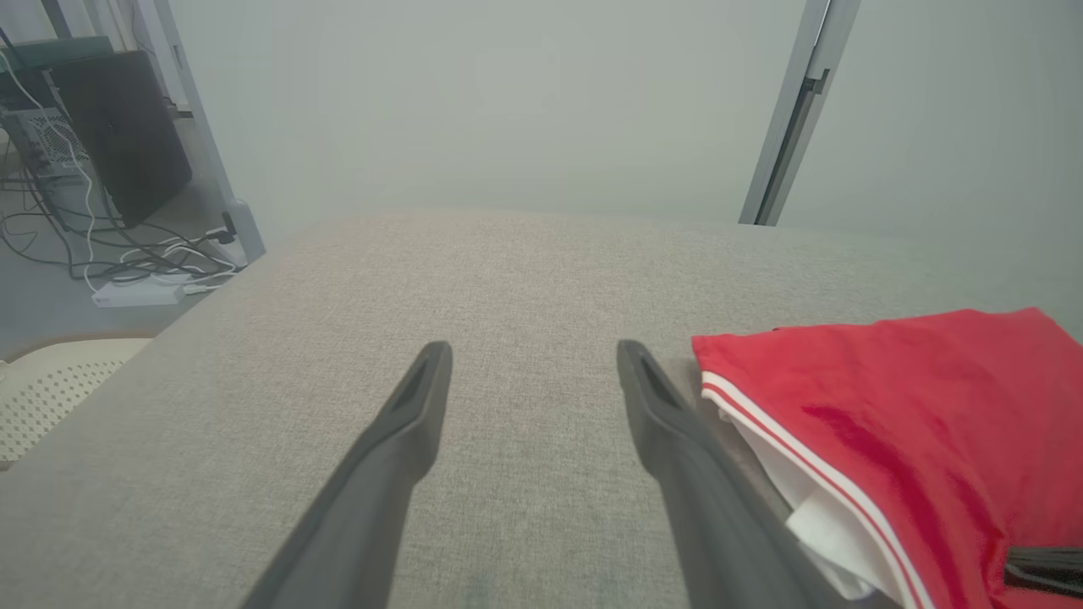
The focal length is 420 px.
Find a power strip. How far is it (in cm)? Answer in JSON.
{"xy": [145, 293], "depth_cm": 96.4}
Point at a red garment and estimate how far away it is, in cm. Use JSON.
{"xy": [931, 403], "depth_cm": 18.1}
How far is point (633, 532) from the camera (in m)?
0.169
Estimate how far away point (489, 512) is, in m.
0.174
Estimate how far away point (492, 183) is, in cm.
73.1
